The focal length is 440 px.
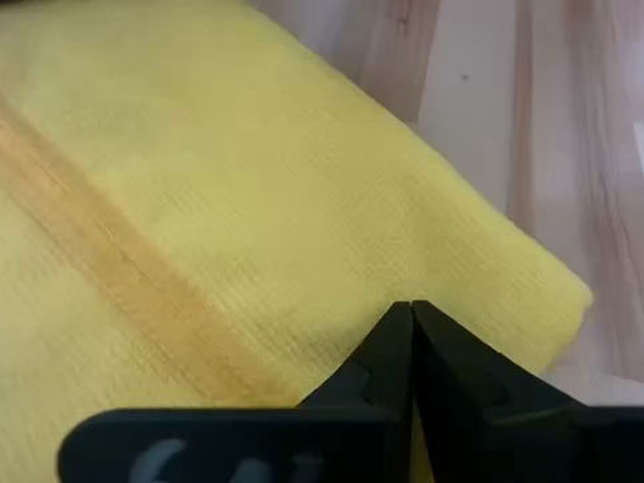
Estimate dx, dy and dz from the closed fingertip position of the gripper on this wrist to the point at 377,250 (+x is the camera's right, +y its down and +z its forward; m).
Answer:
(-0.007, -0.018, 0.003)

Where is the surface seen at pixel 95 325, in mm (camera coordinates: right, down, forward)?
(-49, 18, 99)

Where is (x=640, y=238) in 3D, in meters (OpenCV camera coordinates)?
(0.100, -0.001, 0.126)

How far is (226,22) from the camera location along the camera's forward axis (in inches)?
5.62

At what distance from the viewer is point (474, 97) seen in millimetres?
150

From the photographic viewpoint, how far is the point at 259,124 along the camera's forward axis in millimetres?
125

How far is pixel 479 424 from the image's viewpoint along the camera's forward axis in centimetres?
5.5

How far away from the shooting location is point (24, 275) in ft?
0.338

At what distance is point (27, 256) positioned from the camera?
105mm

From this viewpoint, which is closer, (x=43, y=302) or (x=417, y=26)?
(x=43, y=302)

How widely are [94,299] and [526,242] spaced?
10.6 centimetres

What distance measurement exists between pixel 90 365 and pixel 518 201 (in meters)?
0.120

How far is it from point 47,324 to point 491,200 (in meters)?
0.118

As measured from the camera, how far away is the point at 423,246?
0.111 meters

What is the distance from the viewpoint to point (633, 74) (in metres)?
0.166

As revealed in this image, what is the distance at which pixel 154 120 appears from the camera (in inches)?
4.84

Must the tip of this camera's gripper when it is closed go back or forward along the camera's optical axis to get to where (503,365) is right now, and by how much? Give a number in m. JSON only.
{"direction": "back", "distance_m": 0.040}

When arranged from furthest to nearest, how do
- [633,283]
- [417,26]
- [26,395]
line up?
[417,26], [633,283], [26,395]

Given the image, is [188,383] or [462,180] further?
[462,180]

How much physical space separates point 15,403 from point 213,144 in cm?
7.2

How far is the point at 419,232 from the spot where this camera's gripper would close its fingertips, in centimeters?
2.3

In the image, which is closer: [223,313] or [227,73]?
[223,313]

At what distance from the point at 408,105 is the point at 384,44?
3.1cm

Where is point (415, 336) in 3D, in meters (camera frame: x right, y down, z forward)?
(0.019, 0.019, 0.086)

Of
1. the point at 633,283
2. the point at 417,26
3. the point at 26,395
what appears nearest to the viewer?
the point at 26,395

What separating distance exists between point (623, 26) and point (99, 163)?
21.8 cm

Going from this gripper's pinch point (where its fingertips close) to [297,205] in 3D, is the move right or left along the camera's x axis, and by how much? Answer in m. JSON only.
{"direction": "left", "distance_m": 0.028}
